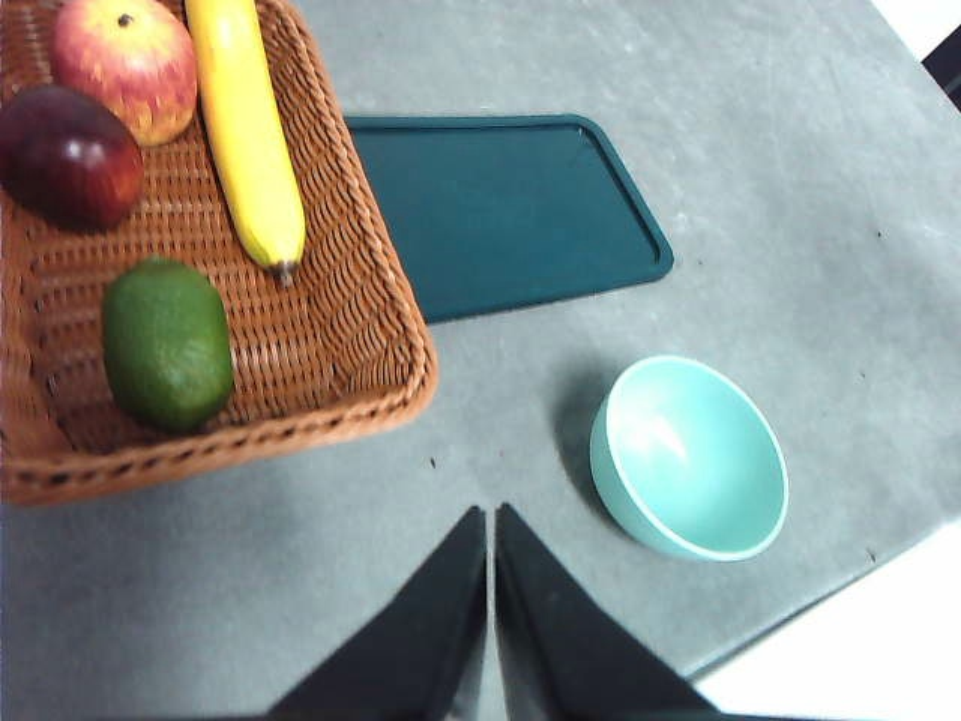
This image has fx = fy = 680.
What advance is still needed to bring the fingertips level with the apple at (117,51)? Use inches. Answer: Approx. 10.3 in.
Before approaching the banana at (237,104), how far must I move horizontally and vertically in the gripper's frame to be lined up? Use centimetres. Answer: To center the banana at (237,104) on the tool axis, the gripper moves 13.9 cm to the left and 7.2 cm up.
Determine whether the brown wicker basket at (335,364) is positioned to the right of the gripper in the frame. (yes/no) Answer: no
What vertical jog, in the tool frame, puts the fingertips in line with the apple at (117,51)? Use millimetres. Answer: In gripper coordinates, the vertical correction needed to align with the apple at (117,51) is 96 mm up.
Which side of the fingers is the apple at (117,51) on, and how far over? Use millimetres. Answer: About 184 mm to the left.
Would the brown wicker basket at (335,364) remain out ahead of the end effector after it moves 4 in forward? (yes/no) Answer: yes
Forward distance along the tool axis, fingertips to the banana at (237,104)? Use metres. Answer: Around 0.293 m forward.
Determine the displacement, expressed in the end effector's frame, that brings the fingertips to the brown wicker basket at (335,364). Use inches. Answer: Go 3.4 in to the left, 2.4 in down and 9.6 in forward.
